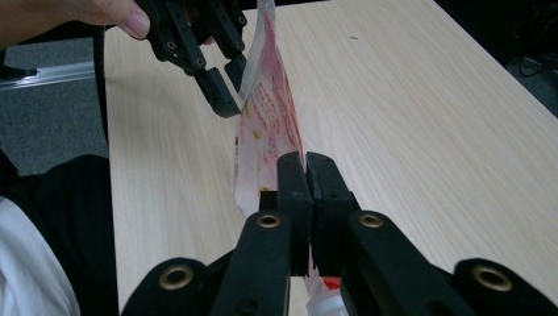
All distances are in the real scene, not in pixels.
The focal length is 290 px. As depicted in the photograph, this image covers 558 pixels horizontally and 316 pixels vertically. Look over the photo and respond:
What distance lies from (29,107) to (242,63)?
124.7cm

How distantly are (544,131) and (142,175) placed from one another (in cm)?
53.1

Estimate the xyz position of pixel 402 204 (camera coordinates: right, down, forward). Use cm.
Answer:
(13.9, 5.3, 32.1)

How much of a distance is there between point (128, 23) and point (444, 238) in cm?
34.8

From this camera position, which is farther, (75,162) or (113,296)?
(75,162)

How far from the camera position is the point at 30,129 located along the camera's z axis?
40.68 inches

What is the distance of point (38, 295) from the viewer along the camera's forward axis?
268mm

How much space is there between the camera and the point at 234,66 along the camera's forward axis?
0.238 meters

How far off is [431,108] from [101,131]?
3.578ft

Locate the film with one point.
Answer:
(267,125)

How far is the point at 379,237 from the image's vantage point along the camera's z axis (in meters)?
0.066

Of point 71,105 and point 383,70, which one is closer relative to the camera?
point 383,70

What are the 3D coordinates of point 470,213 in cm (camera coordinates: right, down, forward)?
(21.7, 6.4, 32.2)

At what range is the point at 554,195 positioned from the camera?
34.4cm

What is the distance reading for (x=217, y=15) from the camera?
0.221 meters

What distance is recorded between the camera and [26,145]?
3.286 feet

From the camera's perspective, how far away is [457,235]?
30.7cm

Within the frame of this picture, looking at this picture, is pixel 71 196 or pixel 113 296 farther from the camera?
pixel 71 196
